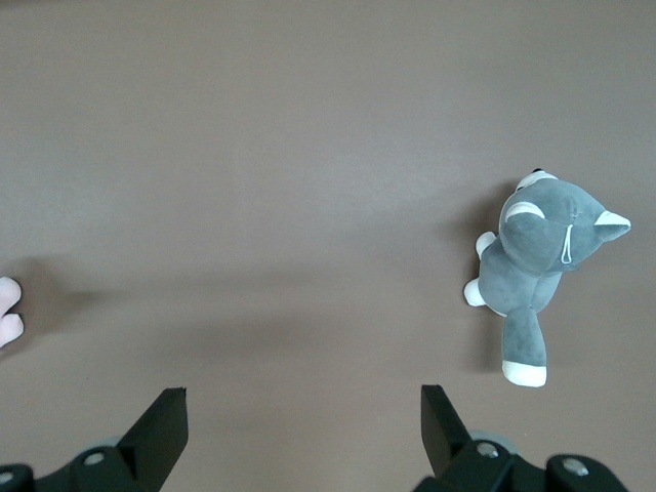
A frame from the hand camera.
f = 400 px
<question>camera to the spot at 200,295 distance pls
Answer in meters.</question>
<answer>0.601 m</answer>
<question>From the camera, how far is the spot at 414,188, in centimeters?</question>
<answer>59.1 cm</answer>
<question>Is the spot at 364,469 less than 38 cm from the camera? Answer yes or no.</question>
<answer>no</answer>
